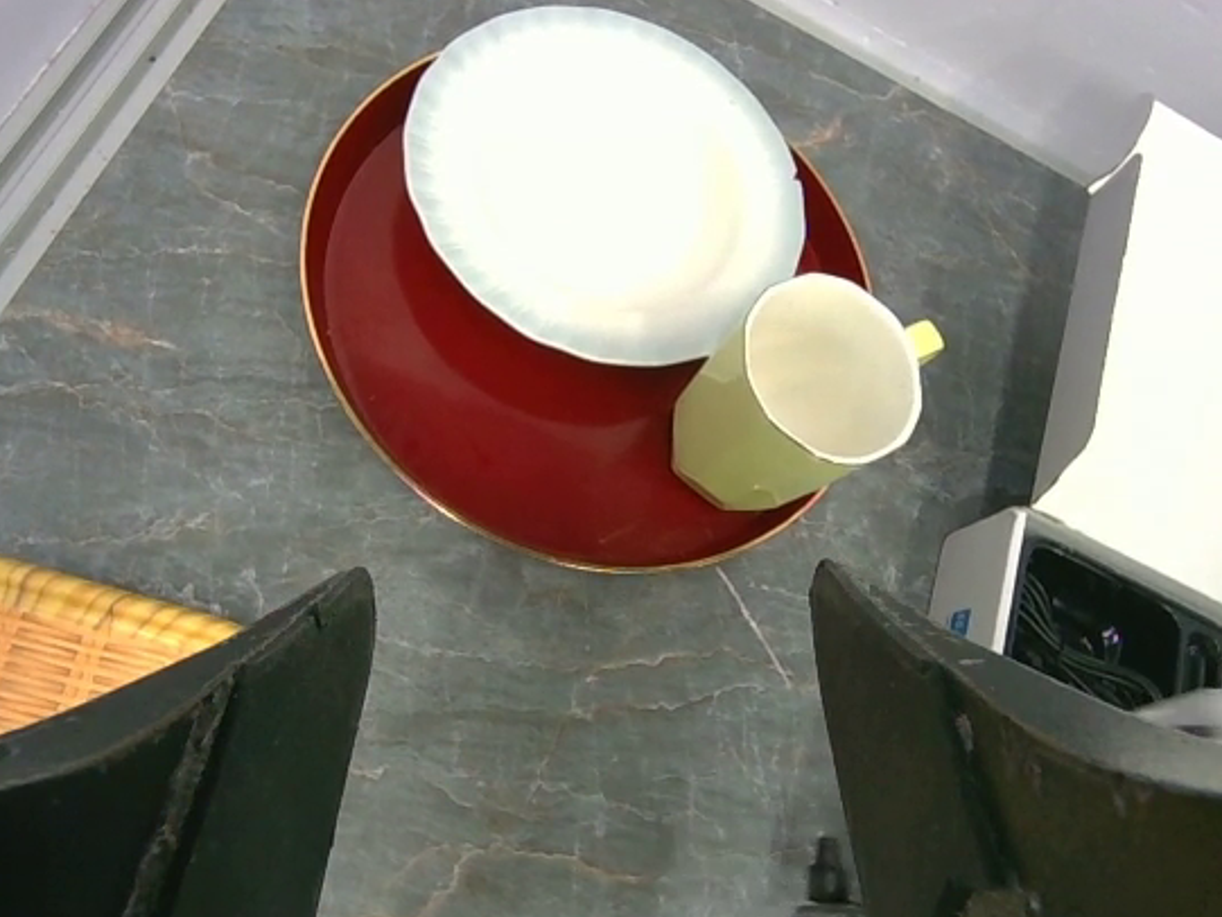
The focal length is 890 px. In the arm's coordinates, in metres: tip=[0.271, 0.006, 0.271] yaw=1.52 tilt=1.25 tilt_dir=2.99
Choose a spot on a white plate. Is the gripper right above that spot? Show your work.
White plate: at (601, 184)
Where the gripper would land: (425, 723)
Error right in the picture ≈ 0.069 m
Error up in the picture ≈ 0.273 m
Picture right, in the arm's axes = (cos(yaw), sin(yaw)) = (cos(1.52), sin(1.52)) = (0.051, 0.999)
Picture up, in the arm's axes = (-sin(yaw), cos(yaw)) = (-0.999, 0.051)
Move = error right × picture right + error up × picture up = 0.069 × (0.051, 0.999) + 0.273 × (-0.999, 0.051) = (-0.269, 0.083) m
Goal = tip + move = (0.271, 0.006) + (-0.269, 0.083) = (0.002, 0.089) m
Distance to move = √((-0.269)² + 0.083²) = 0.282 m
Lined up (within 0.02 m)? 0.282 ≥ 0.02, so no
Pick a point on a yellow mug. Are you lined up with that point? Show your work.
Yellow mug: at (807, 396)
Where the gripper would land: (425, 723)
Error right in the picture ≈ 0.153 m
Error up in the picture ≈ 0.141 m
Picture right, in the arm's axes = (cos(yaw), sin(yaw)) = (cos(1.52), sin(1.52)) = (0.051, 0.999)
Picture up, in the arm's axes = (-sin(yaw), cos(yaw)) = (-0.999, 0.051)
Move = error right × picture right + error up × picture up = 0.153 × (0.051, 0.999) + 0.141 × (-0.999, 0.051) = (-0.133, 0.160) m
Goal = tip + move = (0.271, 0.006) + (-0.133, 0.160) = (0.138, 0.166) m
Distance to move = √((-0.133)² + 0.160²) = 0.208 m
Lined up (within 0.02 m)? 0.208 ≥ 0.02, so no
